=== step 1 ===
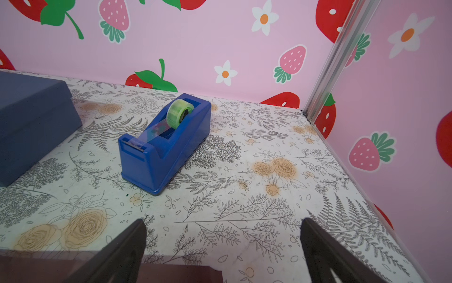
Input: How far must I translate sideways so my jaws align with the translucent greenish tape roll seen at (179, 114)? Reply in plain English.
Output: Roughly 6.0 centimeters left.
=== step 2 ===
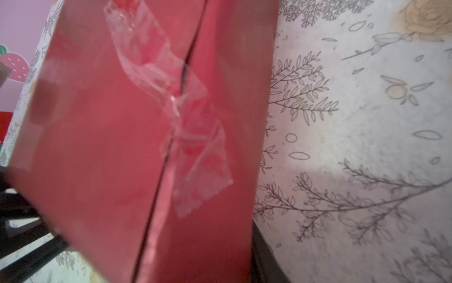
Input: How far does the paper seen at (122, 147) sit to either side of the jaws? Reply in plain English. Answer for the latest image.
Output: Roughly 4.0 centimeters left.
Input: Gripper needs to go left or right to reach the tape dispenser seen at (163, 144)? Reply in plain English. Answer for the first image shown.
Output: Easy: left.
